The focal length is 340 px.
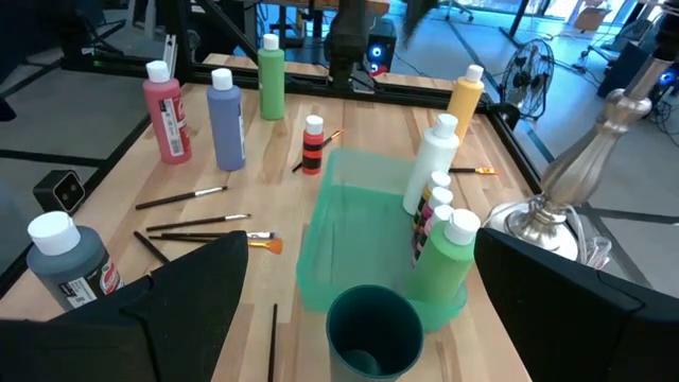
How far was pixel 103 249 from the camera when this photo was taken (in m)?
0.293

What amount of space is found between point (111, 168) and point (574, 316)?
2.093 ft

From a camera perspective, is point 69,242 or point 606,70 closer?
point 69,242

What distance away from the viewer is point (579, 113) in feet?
9.716

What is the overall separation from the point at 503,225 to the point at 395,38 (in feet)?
7.077

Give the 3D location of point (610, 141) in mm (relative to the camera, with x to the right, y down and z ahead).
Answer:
(300, -51, 371)

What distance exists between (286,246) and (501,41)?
4.637 metres

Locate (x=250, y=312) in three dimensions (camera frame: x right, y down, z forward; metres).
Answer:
(-0.100, 0.143, 0.395)

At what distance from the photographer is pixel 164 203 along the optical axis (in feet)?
1.662

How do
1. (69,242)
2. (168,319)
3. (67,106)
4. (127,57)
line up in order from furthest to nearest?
(67,106) > (127,57) > (69,242) > (168,319)

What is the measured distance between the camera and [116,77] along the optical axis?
2.607 m

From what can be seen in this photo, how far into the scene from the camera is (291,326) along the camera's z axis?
1.271 ft

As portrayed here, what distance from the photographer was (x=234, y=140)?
54.2 cm

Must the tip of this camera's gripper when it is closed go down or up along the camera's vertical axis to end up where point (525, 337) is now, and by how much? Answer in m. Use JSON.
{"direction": "down", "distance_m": 0.018}

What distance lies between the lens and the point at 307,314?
1.314ft

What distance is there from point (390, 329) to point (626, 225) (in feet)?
7.374

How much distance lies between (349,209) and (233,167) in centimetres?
20.8

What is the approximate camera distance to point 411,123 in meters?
0.768

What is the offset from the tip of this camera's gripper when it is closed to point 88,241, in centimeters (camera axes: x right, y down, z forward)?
(-21.7, 2.5, 17.2)

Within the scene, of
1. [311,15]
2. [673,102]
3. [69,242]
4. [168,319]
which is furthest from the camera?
[673,102]

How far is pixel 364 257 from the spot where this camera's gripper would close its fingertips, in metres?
0.373

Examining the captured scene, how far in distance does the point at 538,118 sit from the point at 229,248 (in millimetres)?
3159

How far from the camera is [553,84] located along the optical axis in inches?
134.38

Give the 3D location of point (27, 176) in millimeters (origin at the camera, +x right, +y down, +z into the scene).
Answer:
(-1571, -60, 1716)

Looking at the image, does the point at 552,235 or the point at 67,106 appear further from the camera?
the point at 67,106

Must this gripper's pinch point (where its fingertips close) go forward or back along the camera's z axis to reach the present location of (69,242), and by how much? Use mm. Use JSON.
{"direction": "forward", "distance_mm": 157}

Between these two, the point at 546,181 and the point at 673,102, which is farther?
the point at 673,102
